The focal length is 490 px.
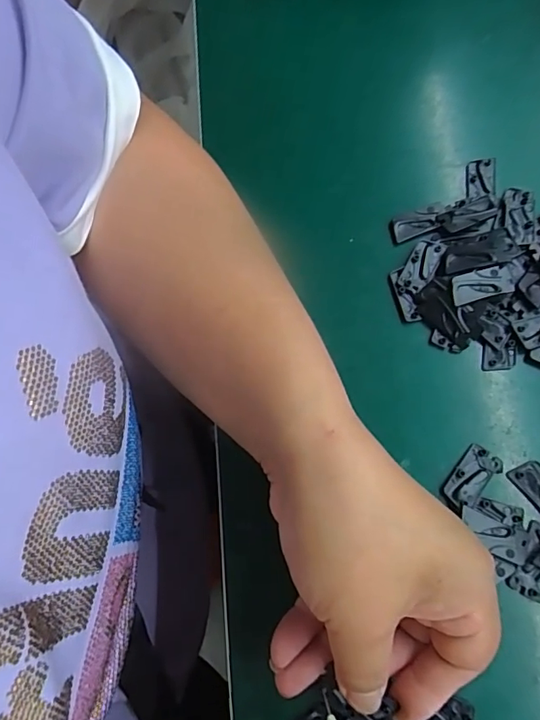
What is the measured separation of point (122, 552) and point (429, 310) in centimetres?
20.0

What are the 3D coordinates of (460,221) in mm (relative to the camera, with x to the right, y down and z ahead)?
(111, -81, 284)

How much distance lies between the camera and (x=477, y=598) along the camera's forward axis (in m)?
0.182

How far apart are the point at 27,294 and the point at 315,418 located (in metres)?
0.109

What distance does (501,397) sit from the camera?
0.861 feet

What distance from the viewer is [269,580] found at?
242 millimetres

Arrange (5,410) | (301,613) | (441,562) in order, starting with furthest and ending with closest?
(301,613)
(441,562)
(5,410)

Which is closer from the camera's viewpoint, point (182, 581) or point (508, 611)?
point (508, 611)

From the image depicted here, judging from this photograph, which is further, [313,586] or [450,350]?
[450,350]

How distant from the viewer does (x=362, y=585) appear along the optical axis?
0.170 meters

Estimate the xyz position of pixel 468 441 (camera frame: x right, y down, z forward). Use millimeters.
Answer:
(104, 43, 256)

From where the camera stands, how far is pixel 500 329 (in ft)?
0.876

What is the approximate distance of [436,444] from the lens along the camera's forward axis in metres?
0.257

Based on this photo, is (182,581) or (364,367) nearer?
(364,367)

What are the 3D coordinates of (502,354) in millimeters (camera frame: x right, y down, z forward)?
(127, -3, 267)

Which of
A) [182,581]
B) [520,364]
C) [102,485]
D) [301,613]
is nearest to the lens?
[102,485]

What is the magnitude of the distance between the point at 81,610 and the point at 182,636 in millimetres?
160

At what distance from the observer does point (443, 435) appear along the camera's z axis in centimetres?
25.8

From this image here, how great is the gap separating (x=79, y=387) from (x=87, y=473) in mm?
34

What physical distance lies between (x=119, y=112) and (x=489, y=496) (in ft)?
0.840

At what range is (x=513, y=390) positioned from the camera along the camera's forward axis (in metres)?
0.263

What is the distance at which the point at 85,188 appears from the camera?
207 millimetres
